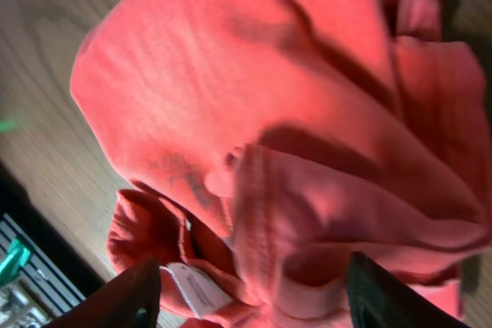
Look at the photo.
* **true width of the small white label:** 0.6in.
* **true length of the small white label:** 1.1in.
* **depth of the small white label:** 6.0in.
